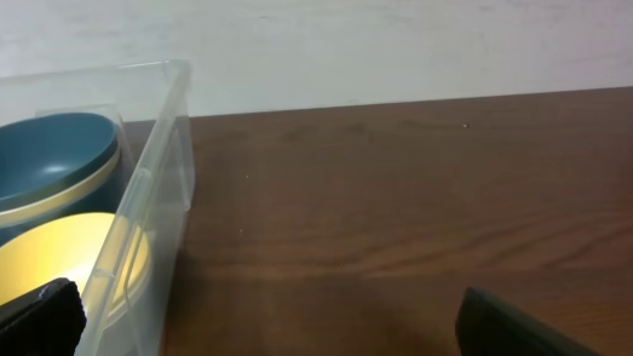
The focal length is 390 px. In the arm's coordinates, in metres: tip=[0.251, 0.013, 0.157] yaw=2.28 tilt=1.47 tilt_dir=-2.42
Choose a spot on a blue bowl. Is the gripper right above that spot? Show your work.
Blue bowl: pixel (18, 174)
Spot straight below the gripper: below the picture
Error right in the picture: about -0.266 m
Error up in the picture: about 0.275 m
Picture right, in the arm's axes = (cos(yaw), sin(yaw)) = (cos(2.28), sin(2.28)) = (-0.651, 0.759)
Picture up, in the arm's axes = (-sin(yaw), cos(yaw)) = (-0.759, -0.651)
Move = error right * picture right + error up * picture up = -0.266 * (-0.651, 0.759) + 0.275 * (-0.759, -0.651) = (-0.036, -0.381) m
New position = tip + move = (0.251, 0.013) + (-0.036, -0.381) = (0.215, -0.368) m
Length of the move = sqrt((-0.036)^2 + (-0.381)^2) = 0.383 m
Lined up (within 0.02 m)? 0.383 >= 0.02, so no
